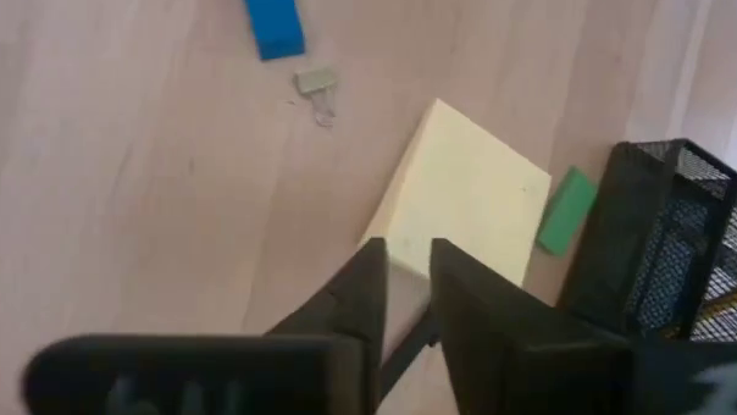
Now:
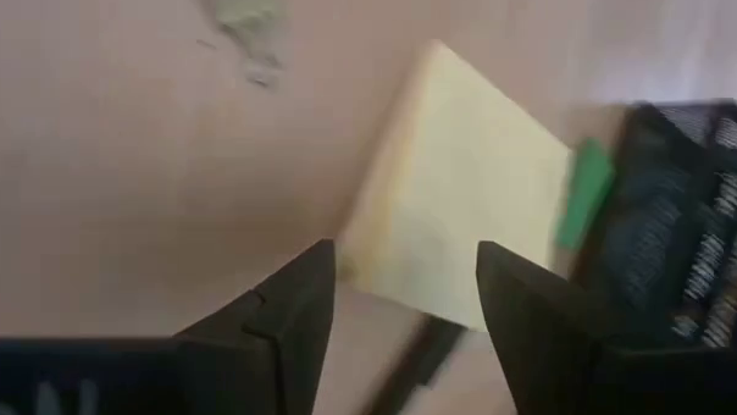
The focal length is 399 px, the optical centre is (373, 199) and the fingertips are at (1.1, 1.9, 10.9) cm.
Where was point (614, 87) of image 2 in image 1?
[596, 129]
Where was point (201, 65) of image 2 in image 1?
[290, 116]
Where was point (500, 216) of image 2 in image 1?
[487, 221]
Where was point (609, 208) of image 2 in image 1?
[591, 220]
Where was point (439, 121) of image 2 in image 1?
[441, 152]
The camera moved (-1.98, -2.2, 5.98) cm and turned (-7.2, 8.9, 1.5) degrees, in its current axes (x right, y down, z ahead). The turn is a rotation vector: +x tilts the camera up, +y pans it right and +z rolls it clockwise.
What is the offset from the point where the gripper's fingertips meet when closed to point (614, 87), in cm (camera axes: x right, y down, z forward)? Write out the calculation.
Same point in image 1: (596, 129)
Lens distortion: small
With the camera's turn undone = (596, 129) rotated by (7.2, -8.9, -1.5) degrees = (523, 78)
Parallax in x = 523 - 614 = -91 px
Pixels from centre = 523 - 373 = 150 px
Depth = (focal length * move right - pixels from centre * move ahead) / parallax = (399 * (-1.98) - 150 * 5.98) / (-91) = (-790.02 - 897) / (-91) = -1687.02 / (-91) = 18.5 cm
Right of the camera = (x - centre x) * depth / focal length = (614 - 373) * 18.5 / 399 = 11.2 cm
Down from the camera = (y - centre y) * depth / focal length = (87 - 199) * 18.5 / 399 = -5.2 cm
From the fingertips = (right, down, depth) - fingertips = (11.2, -5.2, 18.5) - (1.1, 1.9, 10.9) = (10.1, -7.1, 7.6) cm
Between the fingers? no
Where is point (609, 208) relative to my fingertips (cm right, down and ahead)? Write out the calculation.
Same point in image 1: (591, 220)
Lens distortion: small
With the camera's turn undone = (591, 220) rotated by (7.2, -8.9, -1.5) degrees = (516, 165)
Parallax in x = 516 - 609 = -93 px
Pixels from centre = 516 - 373 = 143 px
Depth = (focal length * move right - pixels from centre * move ahead) / parallax = (399 * (-1.98) - 143 * 5.98) / (-93) = (-790.02 - 855.14) / (-93) = -1645.16 / (-93) = 17.7 cm
Right of the camera = (x - centre x) * depth / focal length = (609 - 373) * 17.7 / 399 = 10.5 cm
Down from the camera = (y - centre y) * depth / focal length = (208 - 199) * 17.7 / 399 = 0.4 cm
From the fingertips = (right, down, depth) - fingertips = (10.5, 0.4, 17.7) - (1.1, 1.9, 10.9) = (9.4, -1.5, 6.8) cm
Between the fingers? no
